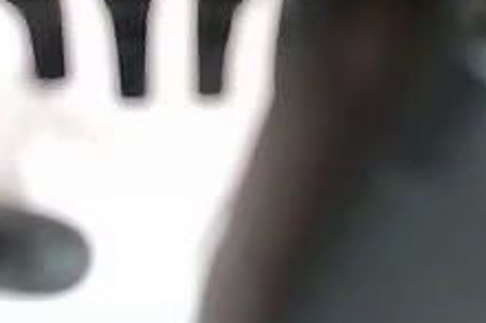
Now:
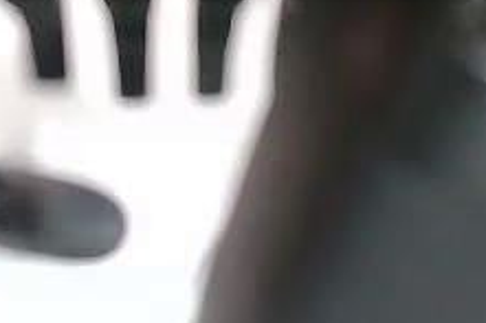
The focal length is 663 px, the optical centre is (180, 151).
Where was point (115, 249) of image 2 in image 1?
[81, 280]
